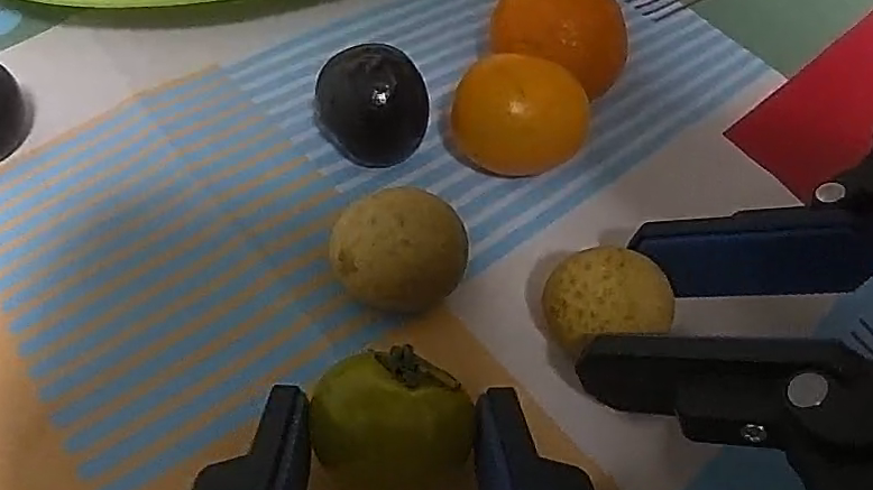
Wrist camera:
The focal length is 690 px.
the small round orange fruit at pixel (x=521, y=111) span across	3.5 centimetres.
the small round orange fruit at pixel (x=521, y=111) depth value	16.0 centimetres.
